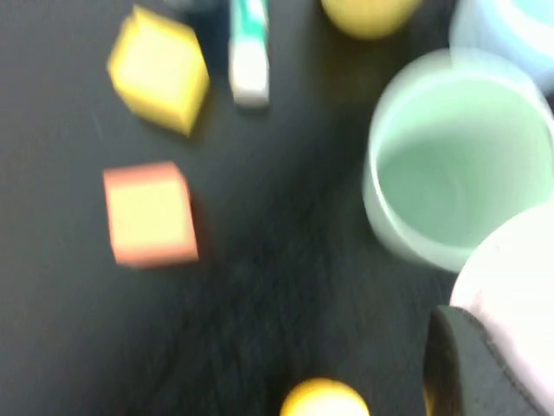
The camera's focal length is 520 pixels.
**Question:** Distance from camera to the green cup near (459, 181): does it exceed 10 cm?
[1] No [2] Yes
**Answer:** 2

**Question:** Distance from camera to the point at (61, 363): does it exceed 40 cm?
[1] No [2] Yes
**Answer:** 1

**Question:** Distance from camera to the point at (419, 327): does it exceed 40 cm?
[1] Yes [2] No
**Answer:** 2

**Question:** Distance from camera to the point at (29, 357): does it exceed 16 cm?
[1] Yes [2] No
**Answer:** 1

